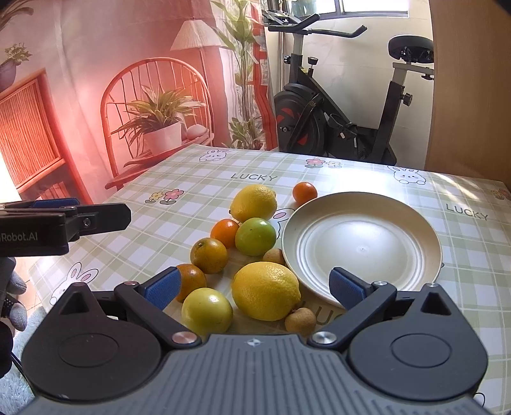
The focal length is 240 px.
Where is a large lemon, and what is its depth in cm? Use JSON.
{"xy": [265, 290], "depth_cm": 18.9}
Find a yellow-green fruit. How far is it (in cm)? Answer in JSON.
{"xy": [207, 310], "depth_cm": 18.4}
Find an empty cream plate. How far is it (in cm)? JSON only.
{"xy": [362, 243], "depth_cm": 26.6}
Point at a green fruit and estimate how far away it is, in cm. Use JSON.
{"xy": [255, 236], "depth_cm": 26.3}
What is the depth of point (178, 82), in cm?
68.4
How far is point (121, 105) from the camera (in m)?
0.587
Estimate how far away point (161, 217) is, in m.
0.382
